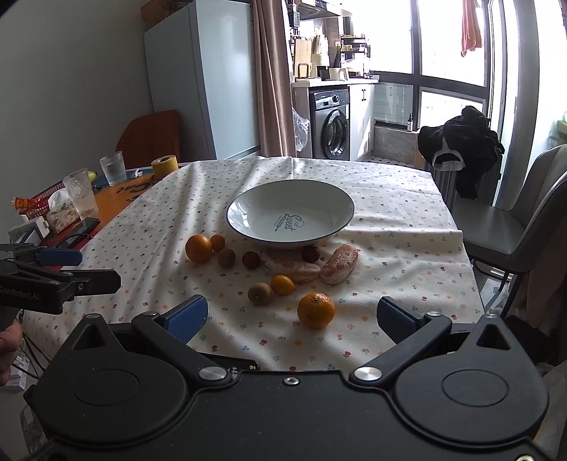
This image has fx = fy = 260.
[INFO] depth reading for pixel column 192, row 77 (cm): 103.8
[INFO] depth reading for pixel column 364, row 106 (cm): 242.2
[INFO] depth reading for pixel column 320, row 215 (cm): 45.7
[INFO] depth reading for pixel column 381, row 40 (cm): 224.6
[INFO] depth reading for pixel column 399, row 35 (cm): 208.2
